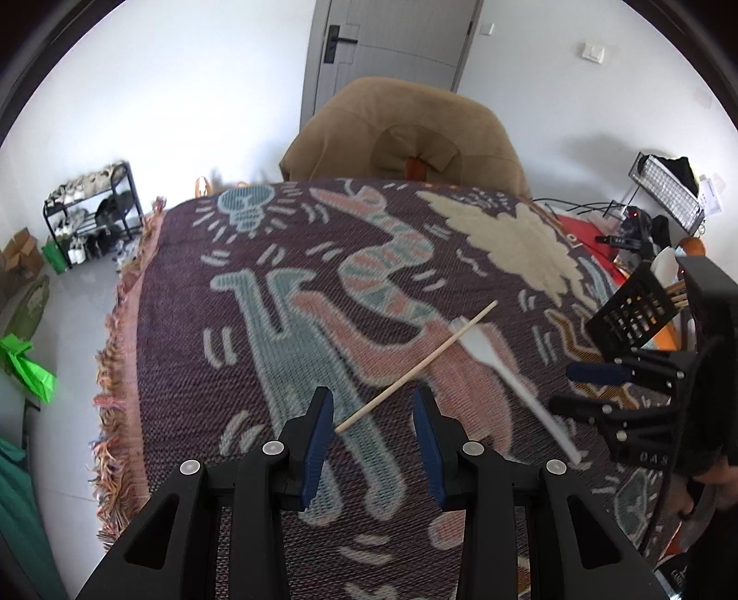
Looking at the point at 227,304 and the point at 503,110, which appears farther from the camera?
the point at 503,110

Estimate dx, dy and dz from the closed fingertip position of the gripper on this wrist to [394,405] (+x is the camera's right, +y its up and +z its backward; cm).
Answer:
(1.7, -2.5, -6.4)

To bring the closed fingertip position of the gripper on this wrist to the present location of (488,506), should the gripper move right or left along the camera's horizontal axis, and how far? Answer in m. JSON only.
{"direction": "right", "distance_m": 0.027}

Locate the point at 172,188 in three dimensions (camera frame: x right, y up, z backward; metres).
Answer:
(-1.157, 0.771, -1.222)

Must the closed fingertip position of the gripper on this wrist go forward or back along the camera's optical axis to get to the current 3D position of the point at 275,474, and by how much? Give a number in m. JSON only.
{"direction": "back", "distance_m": 0.066}

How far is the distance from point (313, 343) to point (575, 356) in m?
0.277

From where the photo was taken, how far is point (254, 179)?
4.617 feet

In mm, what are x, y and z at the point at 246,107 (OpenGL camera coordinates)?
(-636, 1089, -1039)

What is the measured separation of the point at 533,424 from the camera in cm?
20.1

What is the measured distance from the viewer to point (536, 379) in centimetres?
23.0

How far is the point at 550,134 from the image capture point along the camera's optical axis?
0.809 metres

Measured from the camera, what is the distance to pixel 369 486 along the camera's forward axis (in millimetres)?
158

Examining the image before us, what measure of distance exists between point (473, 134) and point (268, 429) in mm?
690

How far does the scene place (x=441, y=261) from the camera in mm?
305

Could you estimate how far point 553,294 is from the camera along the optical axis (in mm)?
314

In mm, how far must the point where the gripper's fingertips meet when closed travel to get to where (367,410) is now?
63

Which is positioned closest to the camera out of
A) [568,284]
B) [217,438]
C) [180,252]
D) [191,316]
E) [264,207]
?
[217,438]

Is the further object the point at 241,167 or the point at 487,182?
the point at 241,167

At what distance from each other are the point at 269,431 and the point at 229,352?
0.068 meters

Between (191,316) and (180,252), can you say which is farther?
(180,252)

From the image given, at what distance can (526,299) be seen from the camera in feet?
0.972

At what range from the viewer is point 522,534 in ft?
0.462

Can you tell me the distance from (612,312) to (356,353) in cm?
30.4

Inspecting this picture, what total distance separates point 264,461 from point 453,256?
0.301m

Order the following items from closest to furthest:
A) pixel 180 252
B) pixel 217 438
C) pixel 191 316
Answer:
pixel 217 438, pixel 191 316, pixel 180 252

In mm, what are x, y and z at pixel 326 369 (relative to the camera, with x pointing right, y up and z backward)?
(-33, -35, -203)

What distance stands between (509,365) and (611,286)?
0.349 m
